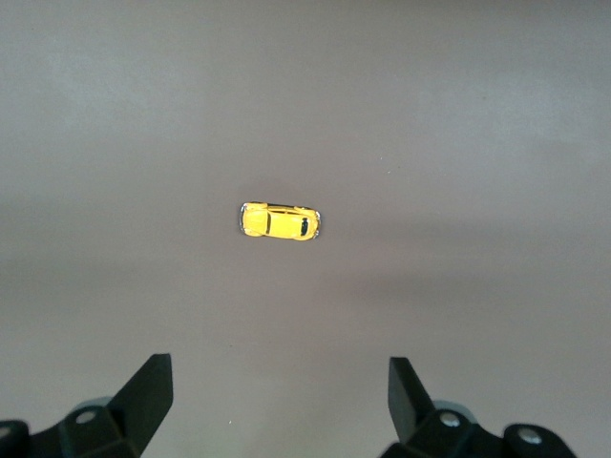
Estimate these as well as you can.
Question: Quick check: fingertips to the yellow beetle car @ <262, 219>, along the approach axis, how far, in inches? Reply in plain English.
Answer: Along the gripper's pointing direction, the yellow beetle car @ <262, 219> lies ahead of the fingertips by 13.8 in.

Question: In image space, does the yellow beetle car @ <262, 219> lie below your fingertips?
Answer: No.

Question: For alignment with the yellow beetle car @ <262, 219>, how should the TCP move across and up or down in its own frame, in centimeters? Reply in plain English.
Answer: In gripper coordinates, pointing the fingers straight at the yellow beetle car @ <262, 219> calls for a shift of 4.9 cm to the left and 3.4 cm up.

